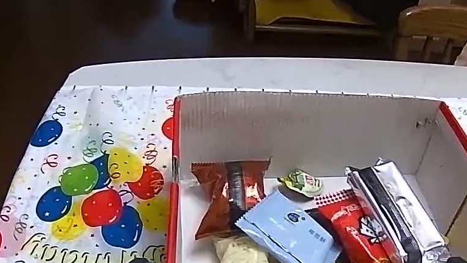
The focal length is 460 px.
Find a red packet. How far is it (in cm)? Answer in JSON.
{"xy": [362, 241], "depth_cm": 38.4}
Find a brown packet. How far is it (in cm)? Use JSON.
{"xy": [231, 193], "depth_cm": 40.3}
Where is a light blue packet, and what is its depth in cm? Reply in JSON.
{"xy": [292, 235], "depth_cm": 38.1}
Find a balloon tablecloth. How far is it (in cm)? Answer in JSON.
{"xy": [91, 187], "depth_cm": 44.9}
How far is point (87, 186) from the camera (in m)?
0.448
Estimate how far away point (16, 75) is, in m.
1.818
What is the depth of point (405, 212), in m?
0.390
